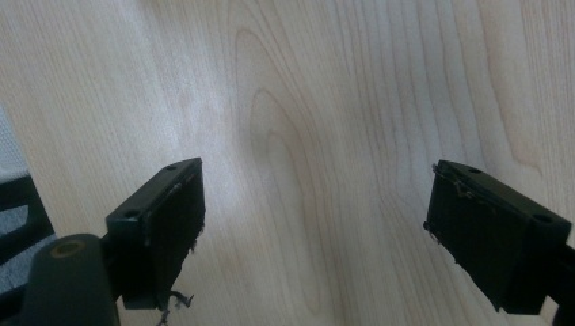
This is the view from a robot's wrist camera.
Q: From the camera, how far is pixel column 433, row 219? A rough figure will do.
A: From the viewpoint of this photo, pixel column 433, row 219 is 10 centimeters away.
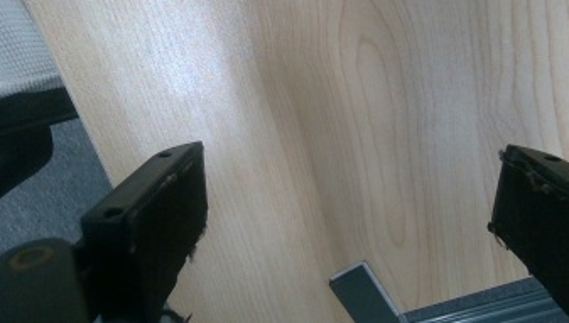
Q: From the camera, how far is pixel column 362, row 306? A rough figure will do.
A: From the viewpoint of this photo, pixel column 362, row 306 is 20 centimeters away.
